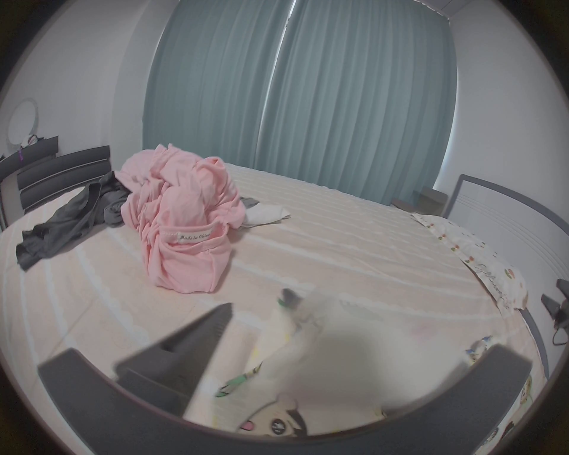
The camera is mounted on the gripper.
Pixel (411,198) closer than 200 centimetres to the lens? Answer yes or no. yes
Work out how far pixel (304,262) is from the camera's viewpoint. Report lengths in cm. 25.7 centimetres
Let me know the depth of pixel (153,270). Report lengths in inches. 5.8 inches
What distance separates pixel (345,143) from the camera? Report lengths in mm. 1081 millimetres
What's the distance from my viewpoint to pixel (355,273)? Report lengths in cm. 25.3 centimetres
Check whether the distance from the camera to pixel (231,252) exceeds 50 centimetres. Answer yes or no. no
